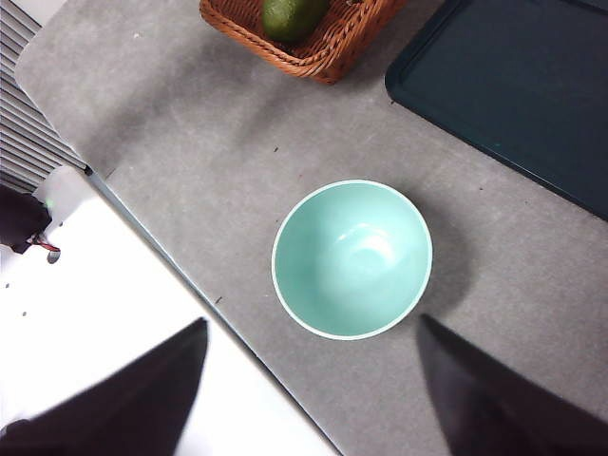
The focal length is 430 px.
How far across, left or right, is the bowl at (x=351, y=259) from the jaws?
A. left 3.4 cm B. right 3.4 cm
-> B
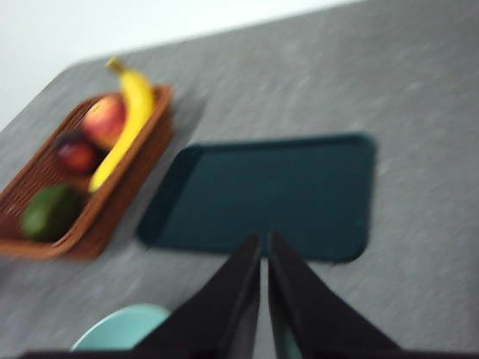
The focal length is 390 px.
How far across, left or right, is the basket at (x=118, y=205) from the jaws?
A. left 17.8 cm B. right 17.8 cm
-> A
